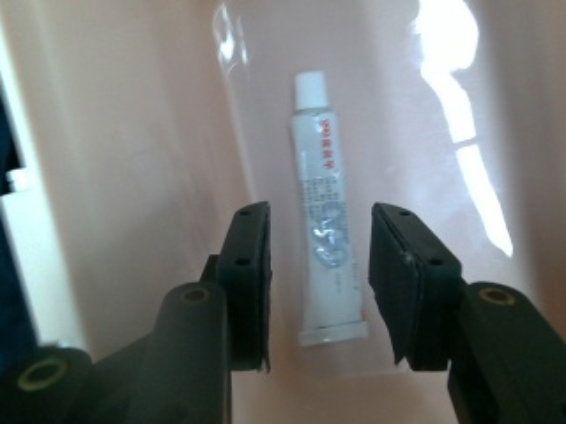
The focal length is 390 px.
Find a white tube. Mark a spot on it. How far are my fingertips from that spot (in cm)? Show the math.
Where the fingertips would meet: at (318, 234), depth ≈ 11.2 cm
White tube: at (324, 212), depth ≈ 19.4 cm
Ahead = object depth − fingertip depth = 19.4 − 11.2 = 8.2 cm
Right of the fingertips ≈ 1.0 cm
Down from the fingertips ≈ -0.6 cm
Total distance = √(ahead² + right² + down²) = √(8.2² + 1.0² + (-0.6)²) = 8.3 cm
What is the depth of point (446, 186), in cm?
18.2
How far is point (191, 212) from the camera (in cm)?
12.4
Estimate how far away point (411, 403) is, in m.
0.20
